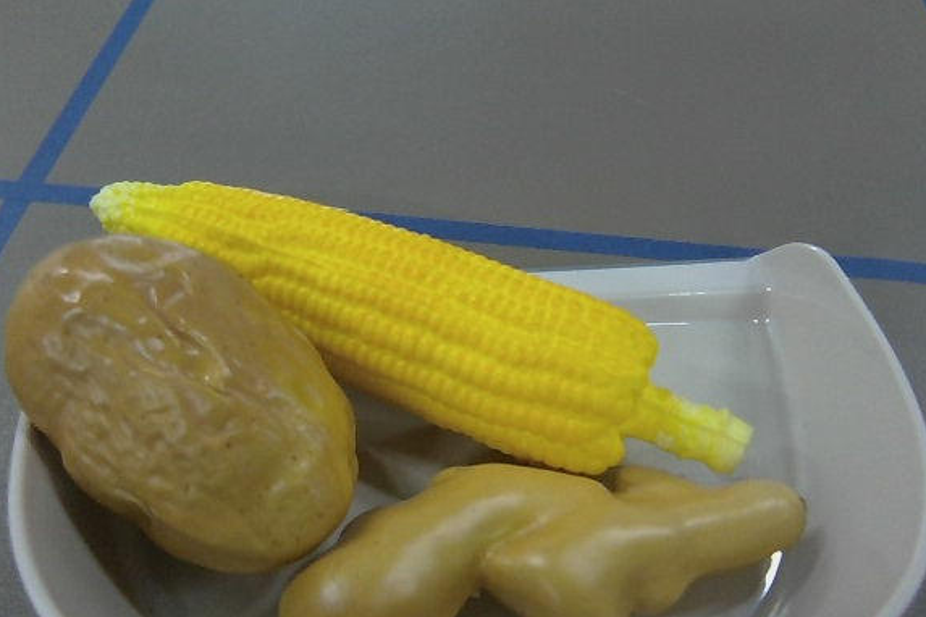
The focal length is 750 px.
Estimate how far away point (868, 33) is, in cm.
36.9
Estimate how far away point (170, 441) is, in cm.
15.5
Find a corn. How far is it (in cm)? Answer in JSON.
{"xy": [509, 359], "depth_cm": 18.9}
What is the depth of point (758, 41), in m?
0.36
